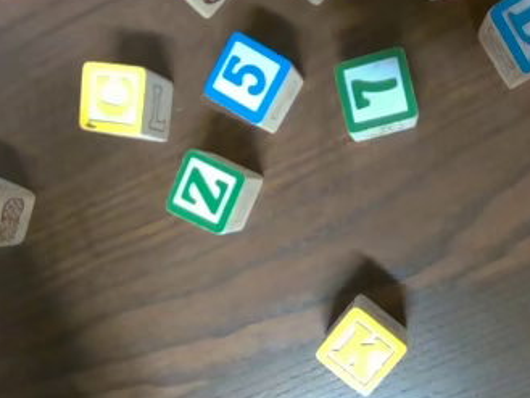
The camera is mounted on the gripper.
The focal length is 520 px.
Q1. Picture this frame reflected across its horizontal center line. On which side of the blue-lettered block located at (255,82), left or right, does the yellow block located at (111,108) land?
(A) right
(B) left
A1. B

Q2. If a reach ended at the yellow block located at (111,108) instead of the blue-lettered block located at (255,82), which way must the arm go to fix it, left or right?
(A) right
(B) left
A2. A

